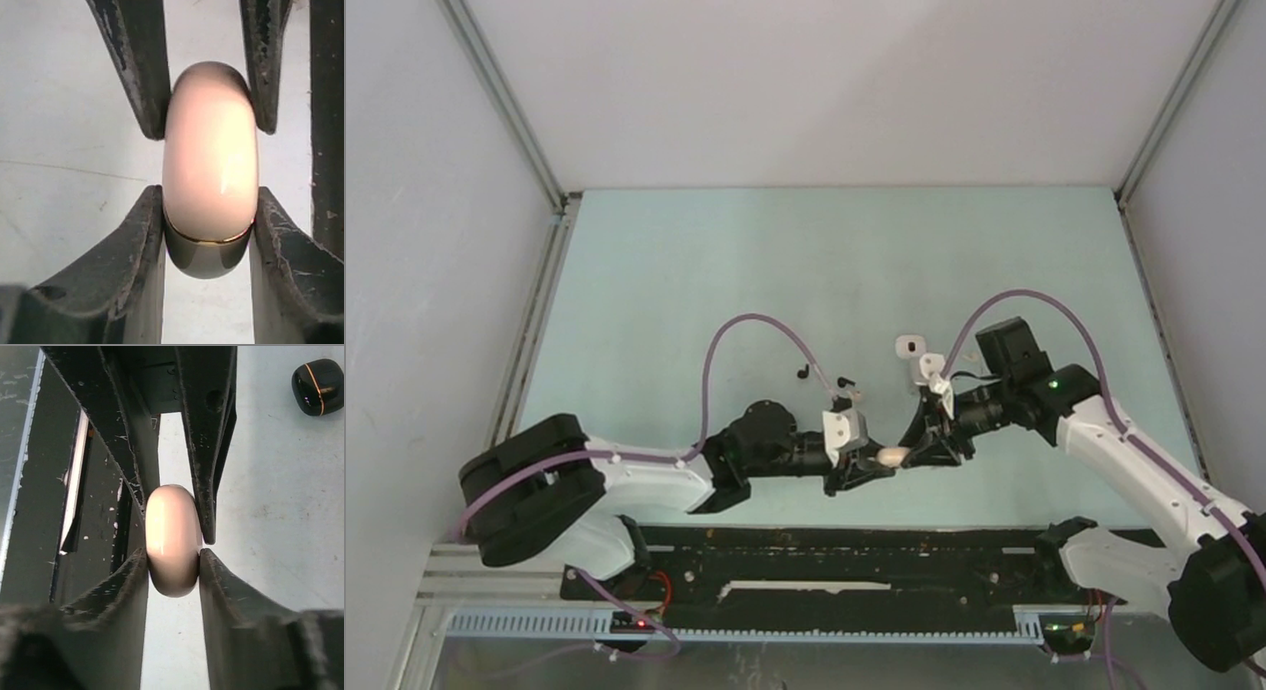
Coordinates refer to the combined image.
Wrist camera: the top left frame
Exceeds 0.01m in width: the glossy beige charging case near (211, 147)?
yep
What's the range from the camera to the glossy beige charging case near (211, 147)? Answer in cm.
The camera is separated from the glossy beige charging case near (211, 147) by 11.2cm.
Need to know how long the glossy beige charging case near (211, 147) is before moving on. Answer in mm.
The estimated length of the glossy beige charging case near (211, 147) is 55mm.
